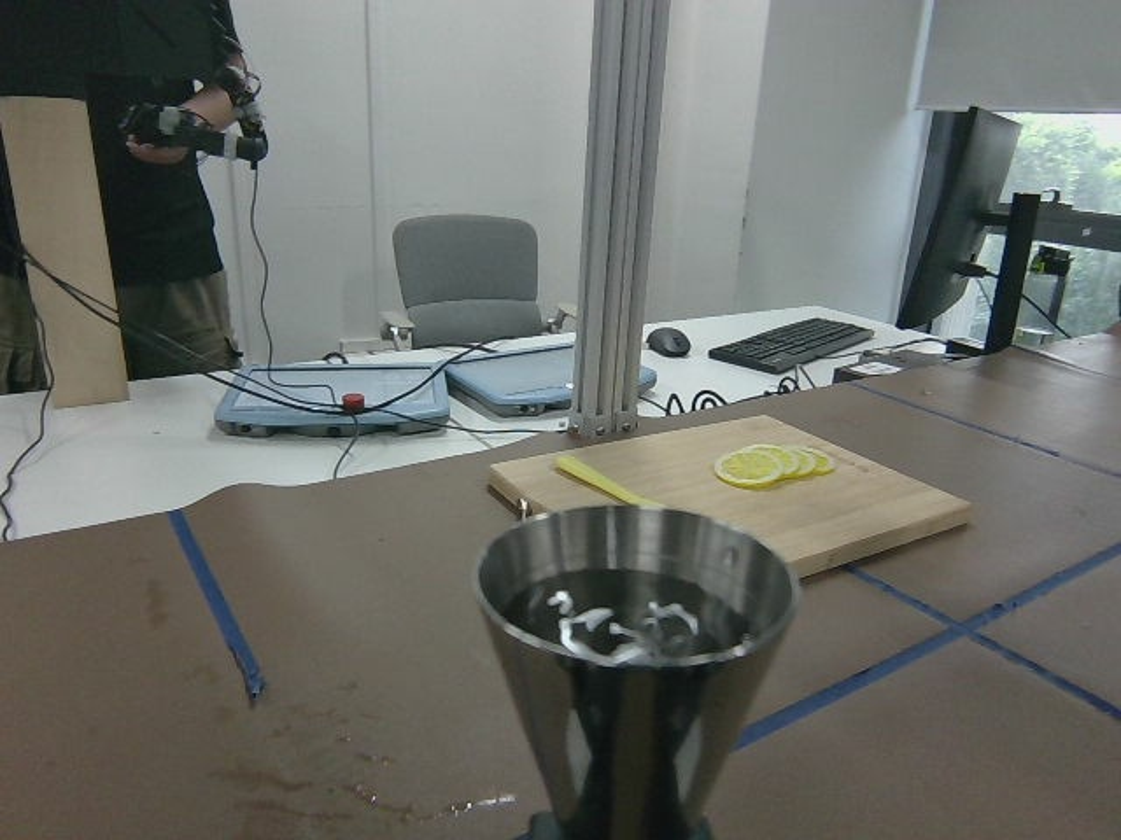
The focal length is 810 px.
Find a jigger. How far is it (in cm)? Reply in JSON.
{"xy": [633, 725], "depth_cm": 14.2}
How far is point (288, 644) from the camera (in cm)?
47.6
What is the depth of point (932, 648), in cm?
50.6
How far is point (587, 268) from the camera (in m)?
0.74
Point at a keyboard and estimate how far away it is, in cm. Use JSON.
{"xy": [789, 345], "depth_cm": 155.6}
